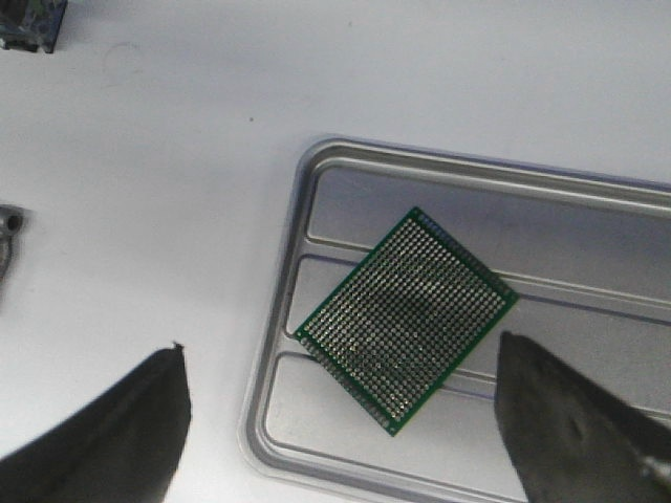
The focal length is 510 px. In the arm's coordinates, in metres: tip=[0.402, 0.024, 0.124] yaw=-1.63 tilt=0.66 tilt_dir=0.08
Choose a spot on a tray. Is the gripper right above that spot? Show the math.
Tray: at (283, 345)
Spot straight below the gripper: (368, 385)
Offset right in the image ≈ -0.035 m
Offset up in the image ≈ 0.018 m
Image right, in the arm's axes = (cos(yaw), sin(yaw)) = (cos(-1.63), sin(-1.63)) = (-0.059, -0.998)
Image up, in the arm's axes = (-sin(yaw), cos(yaw)) = (0.998, -0.059)
Move = offset right × image right + offset up × image up = -0.035 × (-0.059, -0.998) + 0.018 × (0.998, -0.059) = (0.020, 0.034) m
Goal = tip + move = (0.402, 0.024) + (0.020, 0.034) = (0.422, 0.058) m
Length of the move = √(0.020² + 0.034²) = 0.039 m
Lined up (within 0.02 m)? 0.039 ≥ 0.02, so no
